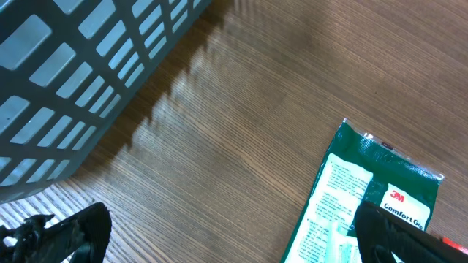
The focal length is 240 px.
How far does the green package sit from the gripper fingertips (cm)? 22.6 cm
